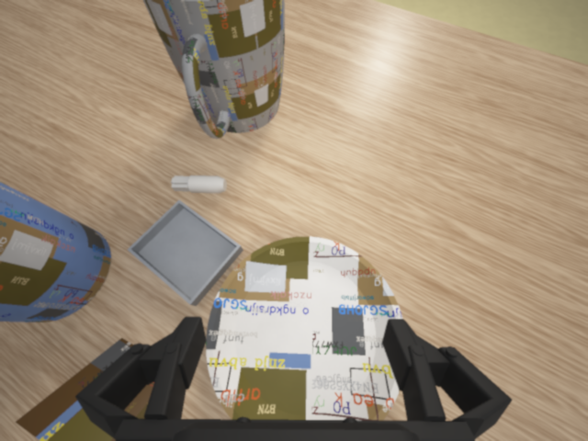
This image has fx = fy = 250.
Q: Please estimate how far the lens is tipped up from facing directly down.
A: ~24 degrees
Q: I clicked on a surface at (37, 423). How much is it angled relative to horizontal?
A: ~45 degrees
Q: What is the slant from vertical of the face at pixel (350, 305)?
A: ~90 degrees
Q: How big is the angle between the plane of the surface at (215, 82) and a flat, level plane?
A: ~87 degrees
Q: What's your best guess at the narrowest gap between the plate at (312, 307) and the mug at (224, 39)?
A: ~0.097 m
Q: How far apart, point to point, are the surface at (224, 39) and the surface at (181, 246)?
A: ~0.153 m
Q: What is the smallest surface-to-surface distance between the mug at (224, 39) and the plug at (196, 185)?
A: ~0.031 m
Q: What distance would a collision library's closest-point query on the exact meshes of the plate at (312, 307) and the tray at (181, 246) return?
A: ~0.008 m
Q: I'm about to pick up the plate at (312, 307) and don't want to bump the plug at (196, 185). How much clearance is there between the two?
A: ~0.064 m
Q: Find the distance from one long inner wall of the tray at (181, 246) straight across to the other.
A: ~0.050 m
